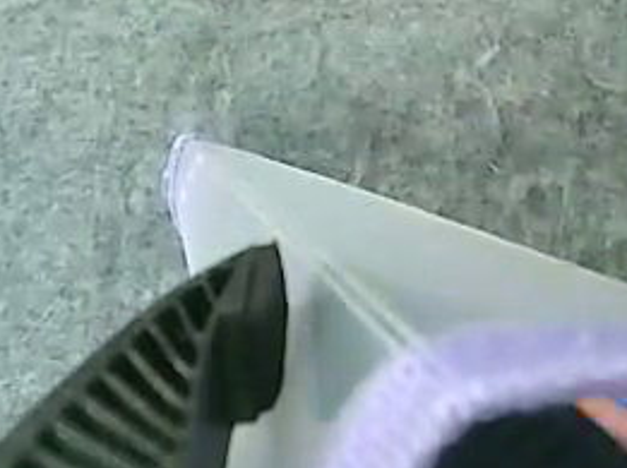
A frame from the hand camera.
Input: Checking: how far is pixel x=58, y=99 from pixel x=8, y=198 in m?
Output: 0.027 m
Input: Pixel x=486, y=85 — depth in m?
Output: 0.273 m
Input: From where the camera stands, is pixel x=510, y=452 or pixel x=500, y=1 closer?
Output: pixel x=510, y=452
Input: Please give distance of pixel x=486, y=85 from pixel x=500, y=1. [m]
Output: 0.022 m
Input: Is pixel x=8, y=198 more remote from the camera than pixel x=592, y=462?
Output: yes
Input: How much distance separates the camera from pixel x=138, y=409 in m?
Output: 0.104 m
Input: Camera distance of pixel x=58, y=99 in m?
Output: 0.272 m
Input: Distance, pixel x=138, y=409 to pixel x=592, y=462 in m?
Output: 0.041 m
